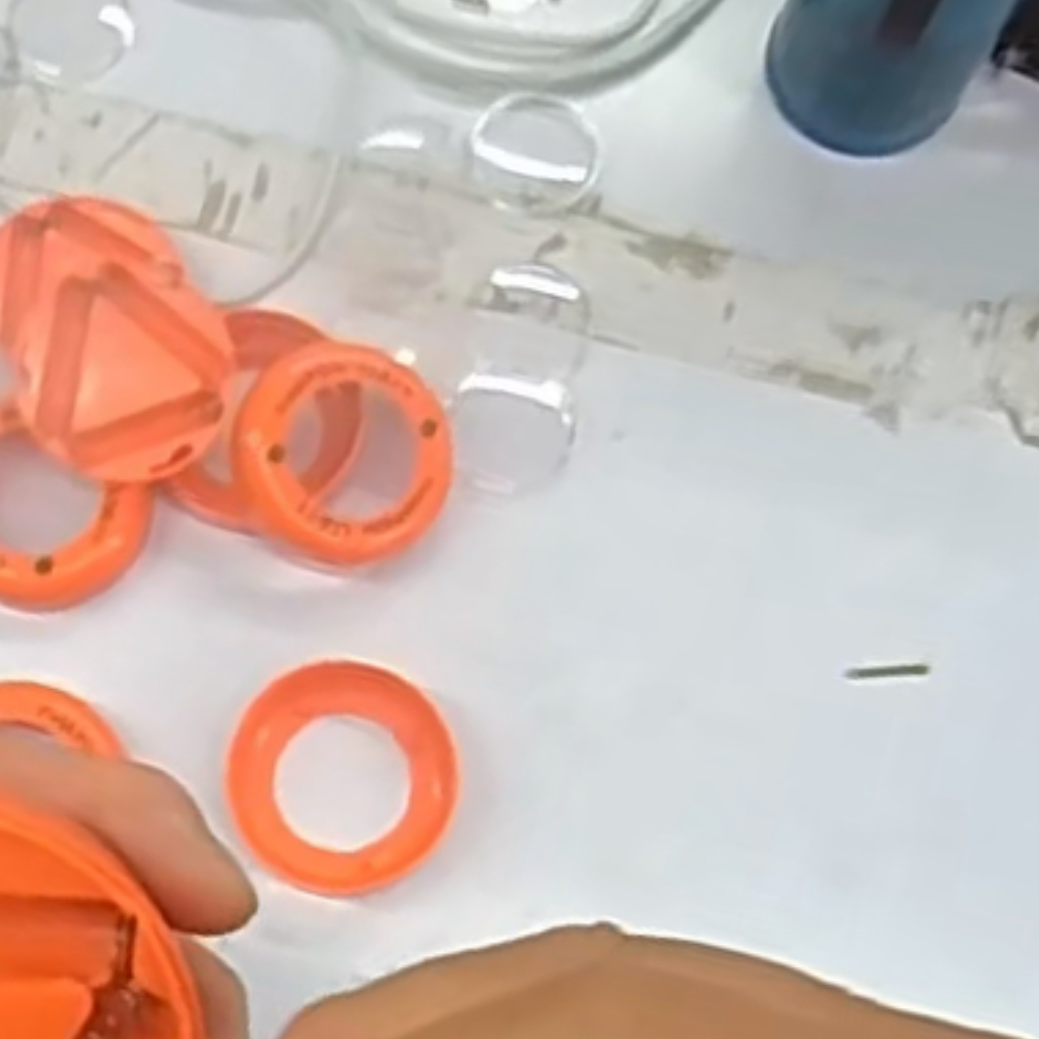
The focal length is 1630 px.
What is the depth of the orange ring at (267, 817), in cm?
48.5
